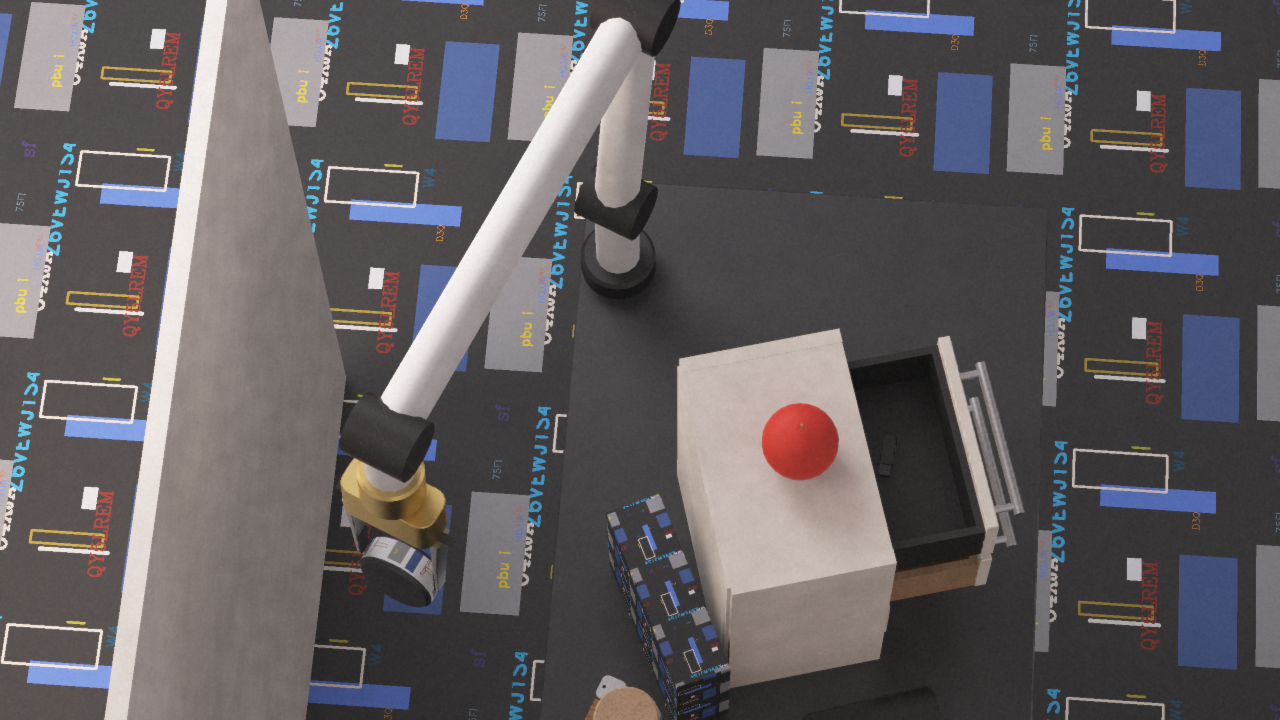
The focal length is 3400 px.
| the box located at (668, 611) distance to camera | 11 ft |
| est. distance the box located at (668, 611) to the can located at (399, 571) | 1 ft |
| the spot at pixel (864, 526) range from camera | 11 ft |
| farther from camera (the can located at (399, 571) vs the spot at pixel (1118, 184)) | The spot at pixel (1118, 184) |
| deeper object, the spot at pixel (688, 19) vs the spot at pixel (680, 711) | The spot at pixel (688, 19) |
| distance from camera to the spot at pixel (814, 664) | 12 ft |
| the spot at pixel (678, 463) depth from viewpoint | 12 ft |
| depth at the spot at pixel (799, 648) | 12 ft |
